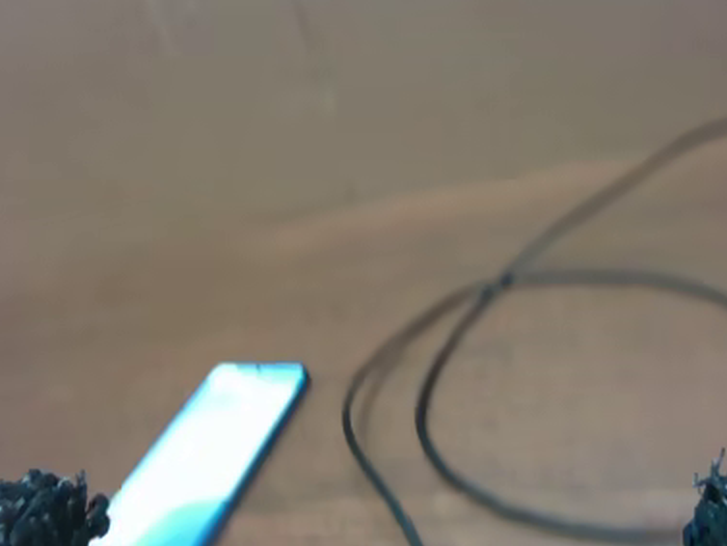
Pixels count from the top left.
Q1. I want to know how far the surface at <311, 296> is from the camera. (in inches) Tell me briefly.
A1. 20.0 inches, roughly.

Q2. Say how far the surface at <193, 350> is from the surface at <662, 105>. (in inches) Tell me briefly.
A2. Around 17.7 inches.

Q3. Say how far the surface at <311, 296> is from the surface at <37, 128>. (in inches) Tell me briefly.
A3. About 15.3 inches, straight-line.

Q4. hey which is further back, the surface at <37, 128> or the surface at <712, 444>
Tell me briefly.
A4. Probably the surface at <37, 128>.

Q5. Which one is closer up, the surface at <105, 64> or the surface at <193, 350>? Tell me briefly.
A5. The surface at <193, 350>.

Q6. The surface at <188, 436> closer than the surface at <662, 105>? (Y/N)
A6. Y

